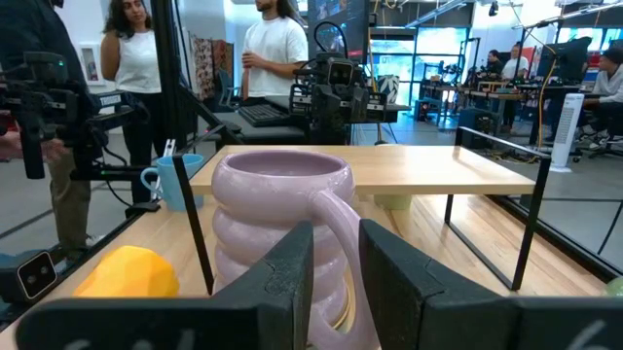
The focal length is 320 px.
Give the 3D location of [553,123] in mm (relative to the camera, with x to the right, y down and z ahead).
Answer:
(3202, -679, 4104)

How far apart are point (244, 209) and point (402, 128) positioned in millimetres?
5330

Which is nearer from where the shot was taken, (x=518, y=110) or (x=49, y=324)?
(x=49, y=324)

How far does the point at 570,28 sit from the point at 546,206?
3221mm

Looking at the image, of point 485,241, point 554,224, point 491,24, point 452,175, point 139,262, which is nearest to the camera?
point 139,262

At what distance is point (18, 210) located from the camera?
2539mm

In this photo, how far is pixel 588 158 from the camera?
419.8 cm

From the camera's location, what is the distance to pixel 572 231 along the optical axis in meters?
2.346

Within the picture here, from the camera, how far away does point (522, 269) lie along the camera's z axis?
39.5 cm

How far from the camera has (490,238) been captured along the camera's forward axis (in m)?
0.521

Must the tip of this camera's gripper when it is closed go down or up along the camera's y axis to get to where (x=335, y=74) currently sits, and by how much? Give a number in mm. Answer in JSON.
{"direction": "up", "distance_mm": 209}

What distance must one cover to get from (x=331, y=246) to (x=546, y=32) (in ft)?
18.931

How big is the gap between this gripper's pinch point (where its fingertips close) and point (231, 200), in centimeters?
7.8

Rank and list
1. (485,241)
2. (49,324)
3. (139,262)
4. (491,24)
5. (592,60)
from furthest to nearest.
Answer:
(491,24) > (592,60) > (485,241) > (139,262) > (49,324)

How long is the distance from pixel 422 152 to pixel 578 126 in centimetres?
519.3

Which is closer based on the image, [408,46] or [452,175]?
[452,175]

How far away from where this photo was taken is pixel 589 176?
3565 millimetres

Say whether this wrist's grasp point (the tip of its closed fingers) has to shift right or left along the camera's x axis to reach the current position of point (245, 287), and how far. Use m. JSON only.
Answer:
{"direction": "left", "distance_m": 0.023}

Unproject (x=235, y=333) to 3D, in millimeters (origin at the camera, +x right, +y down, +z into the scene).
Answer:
(-8, 18, 35)

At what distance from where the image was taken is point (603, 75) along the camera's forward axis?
12.123 feet

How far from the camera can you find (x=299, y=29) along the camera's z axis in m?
1.579

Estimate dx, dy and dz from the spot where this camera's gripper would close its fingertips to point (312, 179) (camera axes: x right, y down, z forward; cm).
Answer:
(-0.9, -1.7, 5.5)

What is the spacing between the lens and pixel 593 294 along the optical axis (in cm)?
39.7

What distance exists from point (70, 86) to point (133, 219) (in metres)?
0.363

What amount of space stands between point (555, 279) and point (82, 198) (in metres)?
1.936

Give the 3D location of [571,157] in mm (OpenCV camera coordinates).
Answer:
(3517, -237, 4189)

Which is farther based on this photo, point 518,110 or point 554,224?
point 518,110
